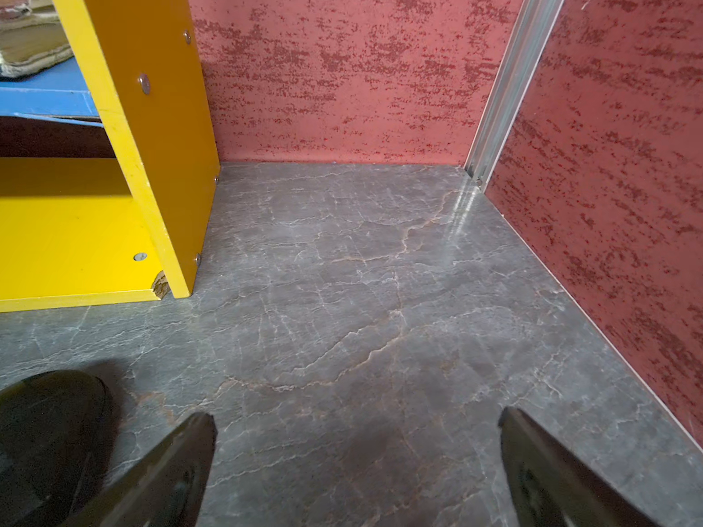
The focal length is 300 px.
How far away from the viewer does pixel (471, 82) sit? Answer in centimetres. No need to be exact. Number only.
43
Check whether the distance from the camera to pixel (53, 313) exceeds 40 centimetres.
No
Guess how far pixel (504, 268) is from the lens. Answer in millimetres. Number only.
315
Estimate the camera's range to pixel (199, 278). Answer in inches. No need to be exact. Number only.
10
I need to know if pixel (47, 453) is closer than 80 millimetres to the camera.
No
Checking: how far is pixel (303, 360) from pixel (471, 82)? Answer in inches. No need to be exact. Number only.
17
